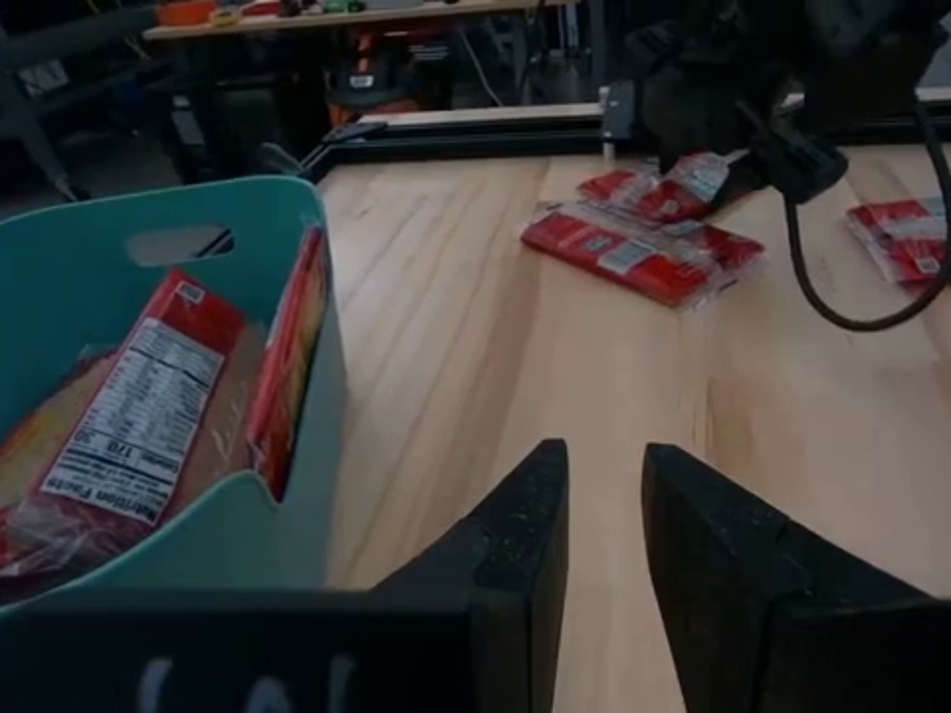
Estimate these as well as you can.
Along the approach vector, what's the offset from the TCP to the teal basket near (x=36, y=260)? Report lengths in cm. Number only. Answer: 23.7
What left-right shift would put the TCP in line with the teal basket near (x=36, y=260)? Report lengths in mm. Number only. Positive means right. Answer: -286
